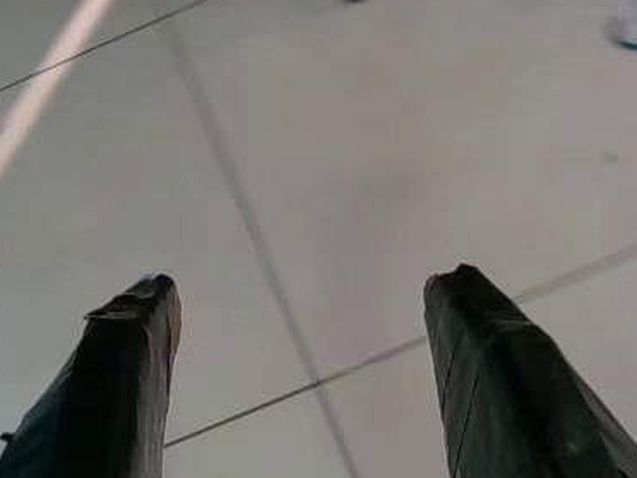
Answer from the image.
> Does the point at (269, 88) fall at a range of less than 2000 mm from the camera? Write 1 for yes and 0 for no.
1
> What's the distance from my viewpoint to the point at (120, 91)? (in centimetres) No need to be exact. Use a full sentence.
Looking through the camera, the point at (120, 91) is about 86 cm away.
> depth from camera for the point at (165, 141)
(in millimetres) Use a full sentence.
The camera is separated from the point at (165, 141) by 829 mm.
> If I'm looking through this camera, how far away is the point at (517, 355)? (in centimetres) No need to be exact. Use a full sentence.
The range from the camera to the point at (517, 355) is 8 cm.
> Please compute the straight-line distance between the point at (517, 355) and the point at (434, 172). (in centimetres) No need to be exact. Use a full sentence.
From the point at (517, 355) to the point at (434, 172) it is 73 cm.
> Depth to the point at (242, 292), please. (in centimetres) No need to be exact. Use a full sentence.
The point at (242, 292) sits 75 cm from the camera.
